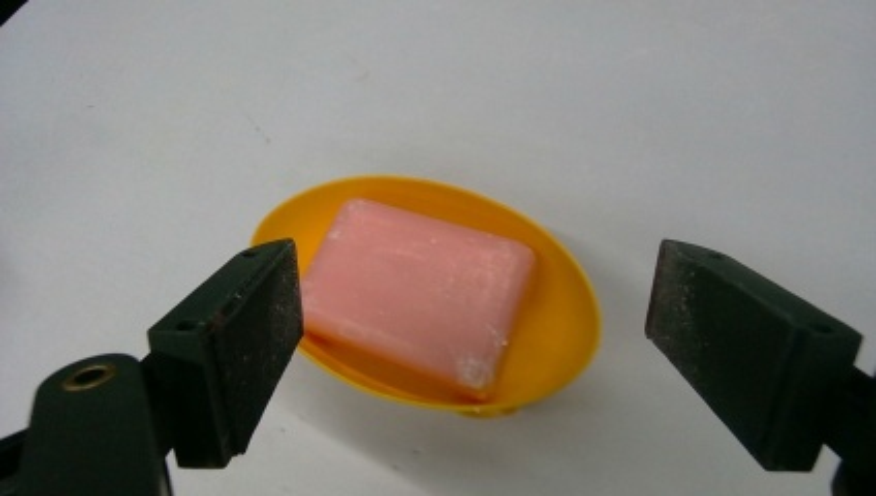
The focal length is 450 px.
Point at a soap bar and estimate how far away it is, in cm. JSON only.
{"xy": [414, 282], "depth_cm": 15.3}
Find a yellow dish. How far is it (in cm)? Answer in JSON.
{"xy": [554, 335], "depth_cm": 14.8}
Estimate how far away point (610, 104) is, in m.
0.235
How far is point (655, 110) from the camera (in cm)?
22.7
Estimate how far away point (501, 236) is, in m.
0.157
